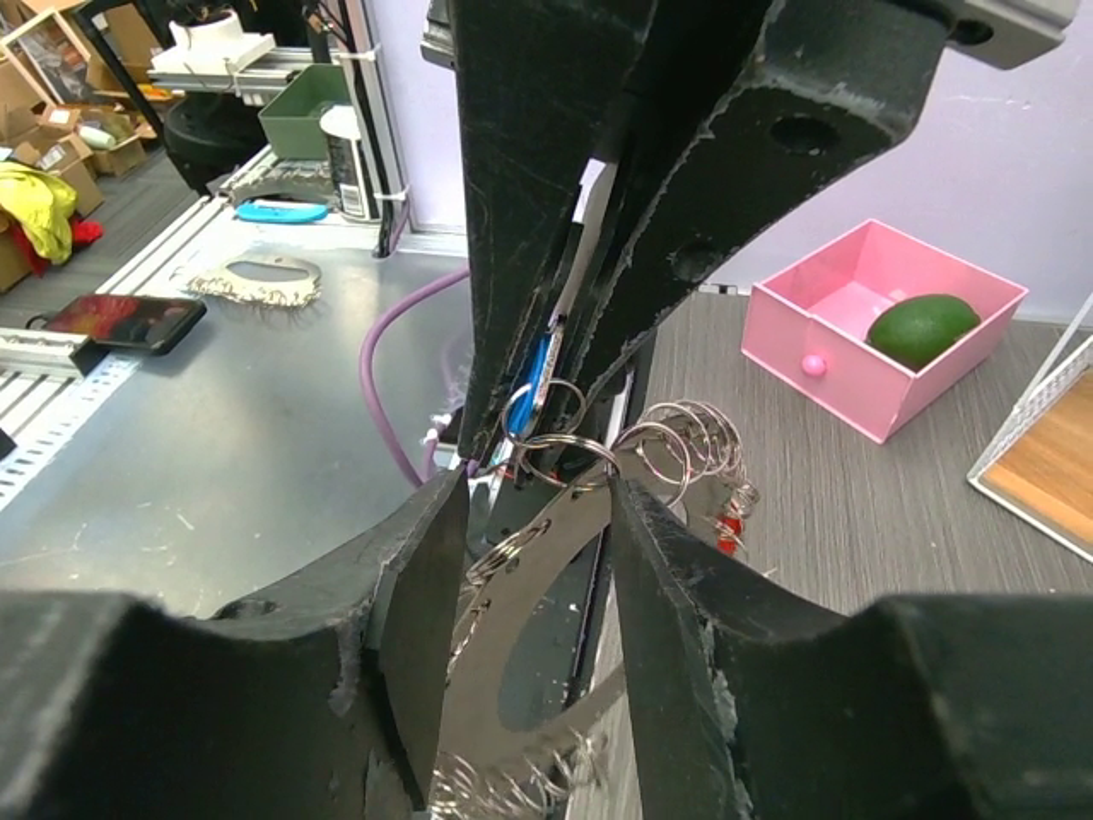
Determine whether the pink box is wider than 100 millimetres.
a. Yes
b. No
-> a.
